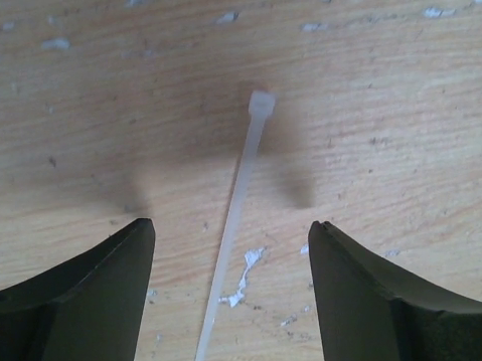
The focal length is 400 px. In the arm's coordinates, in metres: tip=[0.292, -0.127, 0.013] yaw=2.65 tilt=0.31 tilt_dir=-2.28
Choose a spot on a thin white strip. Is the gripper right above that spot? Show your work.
Thin white strip: pixel (263, 102)
Spot straight below the gripper: (210, 214)
Offset right in the picture ≈ 0.018 m
Offset up in the picture ≈ 0.048 m
Picture right, in the arm's axes = (cos(yaw), sin(yaw)) = (cos(2.65), sin(2.65)) = (-0.882, 0.472)
Picture up, in the arm's axes = (-sin(yaw), cos(yaw)) = (-0.472, -0.882)
Move = offset right · picture right + offset up · picture up = 0.018 · (-0.882, 0.472) + 0.048 · (-0.472, -0.882) = (-0.039, -0.034) m
New position = tip + move = (0.292, -0.127) + (-0.039, -0.034) = (0.253, -0.161) m
Distance to move = √((-0.039)² + (-0.034)²) = 0.052 m
Lined up (within 0.02 m)? 0.052 ≥ 0.02, so no
